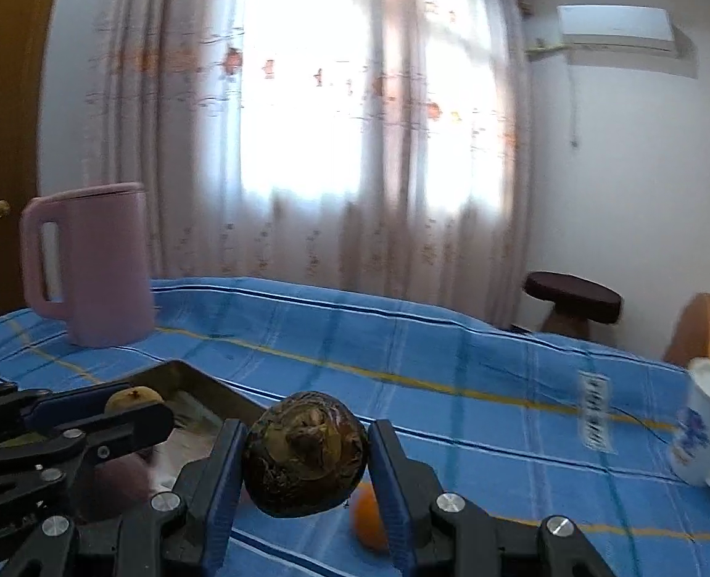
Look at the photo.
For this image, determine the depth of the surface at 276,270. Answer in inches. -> 52.0 inches
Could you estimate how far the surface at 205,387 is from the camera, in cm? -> 29.7 centimeters
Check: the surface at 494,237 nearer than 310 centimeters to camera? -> Yes
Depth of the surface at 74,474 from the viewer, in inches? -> 3.1 inches
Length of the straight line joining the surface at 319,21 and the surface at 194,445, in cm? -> 144.0 centimeters
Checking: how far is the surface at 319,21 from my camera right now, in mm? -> 1157 millimeters
